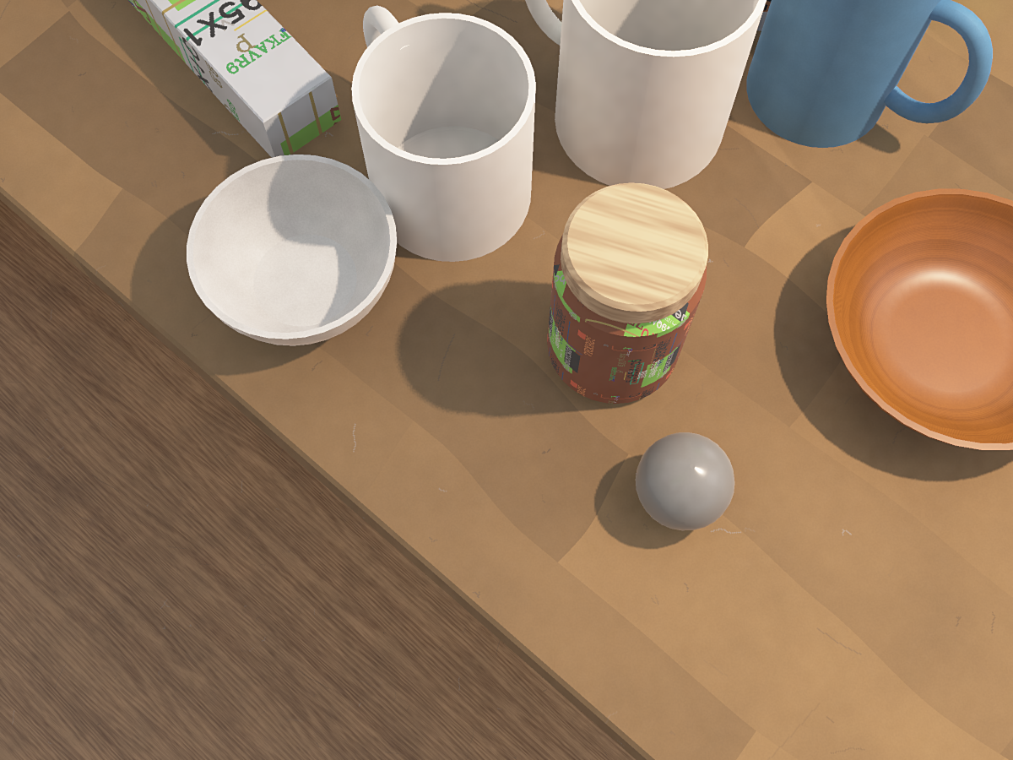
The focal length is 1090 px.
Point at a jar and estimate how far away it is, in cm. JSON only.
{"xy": [625, 291], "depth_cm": 42.0}
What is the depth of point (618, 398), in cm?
49.8
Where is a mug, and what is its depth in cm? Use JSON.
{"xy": [853, 66], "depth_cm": 50.4}
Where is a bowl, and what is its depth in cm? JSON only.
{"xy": [931, 313], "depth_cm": 52.5}
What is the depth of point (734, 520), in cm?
49.0
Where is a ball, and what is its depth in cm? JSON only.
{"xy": [685, 481], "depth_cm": 45.3}
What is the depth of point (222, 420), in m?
1.380
